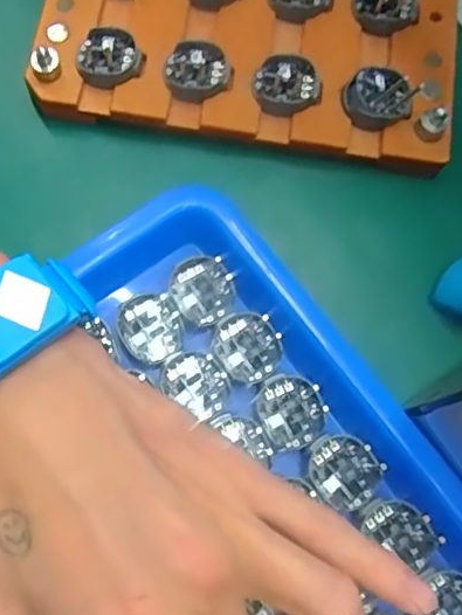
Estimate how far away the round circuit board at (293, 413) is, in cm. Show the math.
Endpoints: (289, 374), (289, 452)
Actual size ≈ 3.0 cm
Size in the image = 452 - 374 = 78 px
Focal length ≈ 670 px
Depth = focal length × actual size / size in the image = 670 × 3.0 / 78 = 25.8 cm
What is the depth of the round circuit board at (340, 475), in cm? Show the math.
Endpoints: (344, 435), (344, 515)
Actual size ≈ 3.0 cm
Size in the image = 515 - 435 = 80 px
Depth = focal length × actual size / size in the image = 670 × 3.0 / 80 = 25.1 cm
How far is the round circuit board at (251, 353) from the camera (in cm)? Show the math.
Endpoints: (246, 311), (246, 386)
Actual size ≈ 3.0 cm
Size in the image = 386 - 311 = 75 px
Depth = focal length × actual size / size in the image = 670 × 3.0 / 75 = 26.8 cm
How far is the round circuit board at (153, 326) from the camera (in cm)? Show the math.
Endpoints: (149, 294), (149, 366)
Actual size ≈ 2.9 cm
Size in the image = 366 - 294 = 72 px
Depth = focal length × actual size / size in the image = 670 × 2.9 / 72 = 27.0 cm
